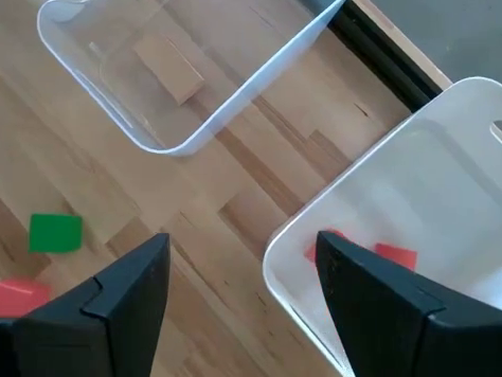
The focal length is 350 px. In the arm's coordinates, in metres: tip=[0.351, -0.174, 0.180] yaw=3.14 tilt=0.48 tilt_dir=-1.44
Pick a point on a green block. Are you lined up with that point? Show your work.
Green block: pixel (55, 229)
Going straight down, the gripper lands at: (240, 234)
Error right in the picture ≈ -0.147 m
Error up in the picture ≈ 0.004 m
Picture right, in the arm's axes = (cos(yaw), sin(yaw)) = (cos(3.14), sin(3.14)) = (-1.000, 0.002)
Picture up, in the arm's axes = (-sin(yaw), cos(yaw)) = (-0.002, -1.000)
Move = error right · picture right + error up · picture up = -0.147 · (-1.000, 0.002) + 0.004 · (-0.002, -1.000) = (0.147, -0.004) m
New position = tip + move = (0.351, -0.174) + (0.147, -0.004) = (0.498, -0.178) m
Distance to move = √(0.147² + (-0.004)²) = 0.147 m
Lined up (within 0.02 m)? 0.147 ≥ 0.02, so no
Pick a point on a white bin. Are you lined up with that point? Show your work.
White bin: pixel (239, 36)
Going straight down, the gripper lands at: (240, 234)
Error right in the picture ≈ 0.000 m
Error up in the picture ≈ 0.175 m
Picture right, in the arm's axes = (cos(yaw), sin(yaw)) = (cos(3.14), sin(3.14)) = (-1.000, 0.002)
Picture up, in the arm's axes = (-sin(yaw), cos(yaw)) = (-0.002, -1.000)
Move = error right · picture right + error up · picture up = 0.000 · (-1.000, 0.002) + 0.175 · (-0.002, -1.000) = (0.000, -0.175) m
New position = tip + move = (0.351, -0.174) + (0.000, -0.175) = (0.351, -0.349) m
Distance to move = √(0.000² + (-0.175)²) = 0.175 m
Lined up (within 0.02 m)? 0.175 ≥ 0.02, so no
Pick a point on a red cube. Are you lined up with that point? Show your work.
Red cube: pixel (20, 295)
Going straight down, the gripper lands at: (240, 234)
Error right in the picture ≈ -0.173 m
Error up in the picture ≈ -0.048 m
Picture right, in the arm's axes = (cos(yaw), sin(yaw)) = (cos(3.14), sin(3.14)) = (-1.000, 0.002)
Picture up, in the arm's axes = (-sin(yaw), cos(yaw)) = (-0.002, -1.000)
Move = error right · picture right + error up · picture up = -0.173 · (-1.000, 0.002) + (-0.048) · (-0.002, -1.000) = (0.173, 0.048) m
New position = tip + move = (0.351, -0.174) + (0.173, 0.048) = (0.524, -0.126) m
Distance to move = √(0.173² + 0.048²) = 0.180 m
Lined up (within 0.02 m)? 0.180 ≥ 0.02, so no
